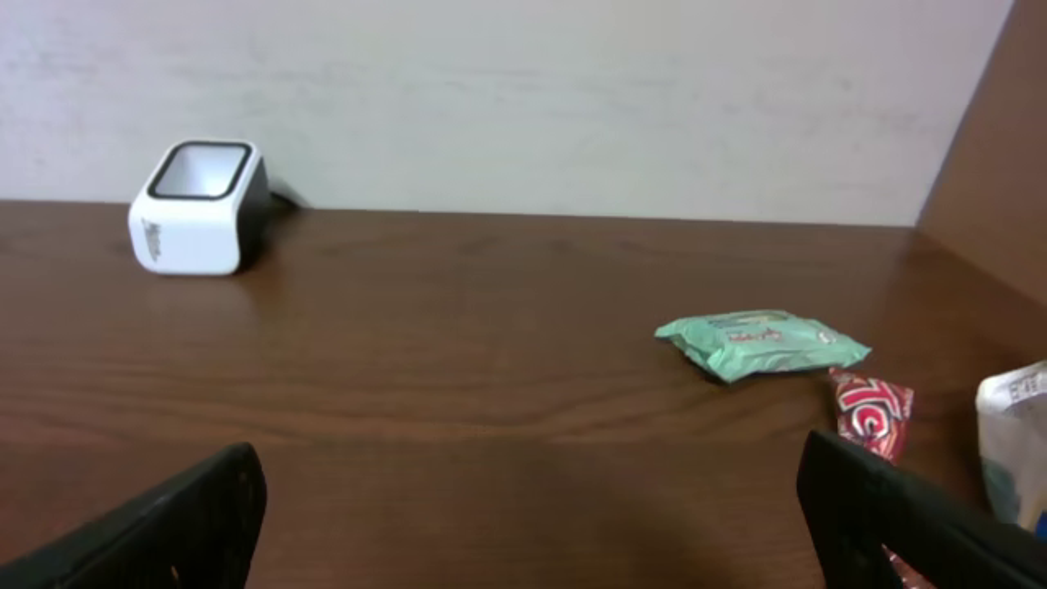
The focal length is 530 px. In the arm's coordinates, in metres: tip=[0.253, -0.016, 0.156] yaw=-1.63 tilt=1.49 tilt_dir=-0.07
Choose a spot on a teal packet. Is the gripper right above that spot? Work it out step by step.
Teal packet: at (746, 342)
Going straight down, the gripper lands: below the image
Gap right in the image ≈ 0.161 m
Gap up in the image ≈ 0.236 m
Image right, in the arm's axes = (cos(yaw), sin(yaw)) = (cos(-1.63), sin(-1.63)) = (-0.059, -0.998)
Image up, in the arm's axes = (-sin(yaw), cos(yaw)) = (0.998, -0.059)
Move = gap right × image right + gap up × image up = 0.161 × (-0.059, -0.998) + 0.236 × (0.998, -0.059) = (0.226, -0.175) m
Target = tip + move = (0.253, -0.016) + (0.226, -0.175) = (0.479, -0.191) m
Length of the move = √(0.226² + (-0.175)²) = 0.286 m
Lined up (within 0.02 m)? 0.286 ≥ 0.02, so no
